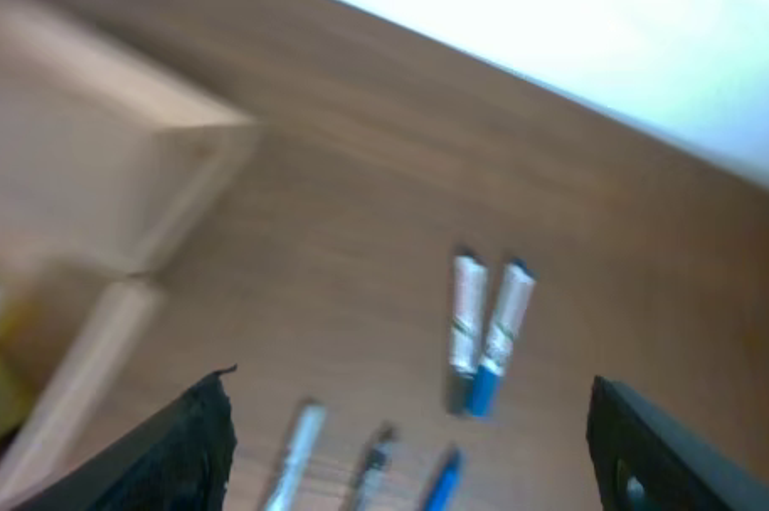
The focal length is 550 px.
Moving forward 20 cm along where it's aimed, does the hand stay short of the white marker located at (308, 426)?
Yes
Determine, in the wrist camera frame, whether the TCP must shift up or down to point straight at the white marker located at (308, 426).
Down
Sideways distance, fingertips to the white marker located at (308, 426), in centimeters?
8.2 cm to the left
